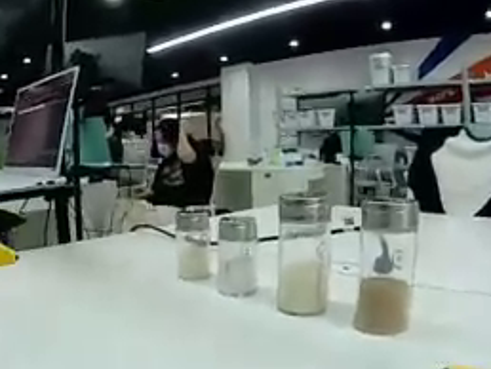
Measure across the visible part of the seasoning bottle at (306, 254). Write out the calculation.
Physical size ≈ 4.8 cm
Opposite edges: (280, 254), (328, 254)
Apparent size = 328 − 280 = 48 px
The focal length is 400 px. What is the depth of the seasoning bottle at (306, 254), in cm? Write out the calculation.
Distance from the camera = focal length × physical size ÷ apparent size = 400 × 4.8 ÷ 48 = 40.0 cm
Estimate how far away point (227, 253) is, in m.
0.46
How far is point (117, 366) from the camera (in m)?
0.30
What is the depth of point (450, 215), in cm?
92.6
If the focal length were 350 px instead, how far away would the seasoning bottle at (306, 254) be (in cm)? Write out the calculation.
Distance from the camera = focal length × physical size ÷ apparent size = 350 × 4.8 ÷ 48 = 35.0 cm
